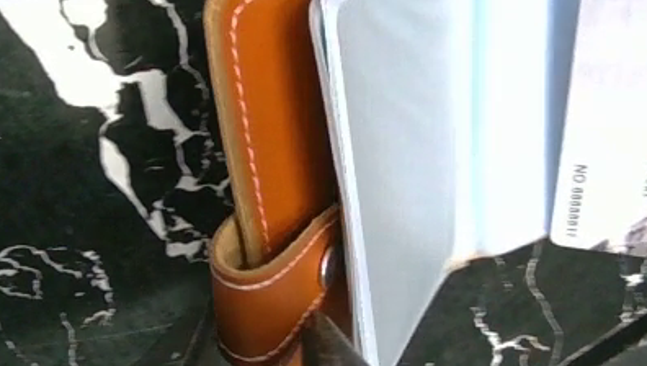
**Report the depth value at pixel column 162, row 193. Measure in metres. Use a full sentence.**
In this image, the depth of pixel column 162, row 193 is roughly 0.158 m.

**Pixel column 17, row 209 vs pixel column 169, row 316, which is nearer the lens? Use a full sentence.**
Comparing pixel column 17, row 209 with pixel column 169, row 316, the nearer to the camera is pixel column 17, row 209.

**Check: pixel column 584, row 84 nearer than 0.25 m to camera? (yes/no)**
Yes.

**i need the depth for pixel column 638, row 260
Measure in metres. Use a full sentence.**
Along the camera's viewing axis, pixel column 638, row 260 is 0.252 m out.

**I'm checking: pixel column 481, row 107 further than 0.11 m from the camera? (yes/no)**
Yes.

